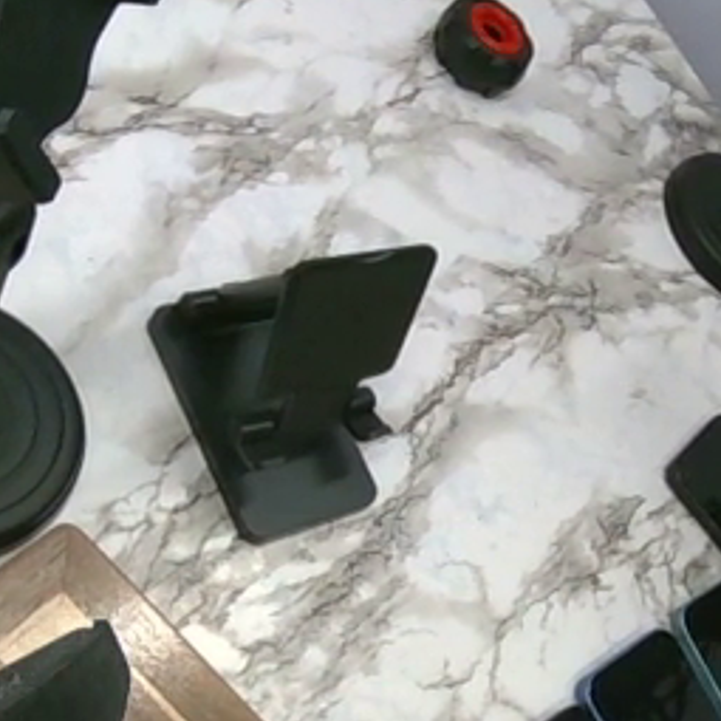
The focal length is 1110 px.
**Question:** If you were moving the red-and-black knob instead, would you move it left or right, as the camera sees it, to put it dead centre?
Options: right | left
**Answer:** left

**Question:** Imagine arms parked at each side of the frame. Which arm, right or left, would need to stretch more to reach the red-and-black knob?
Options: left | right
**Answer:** left

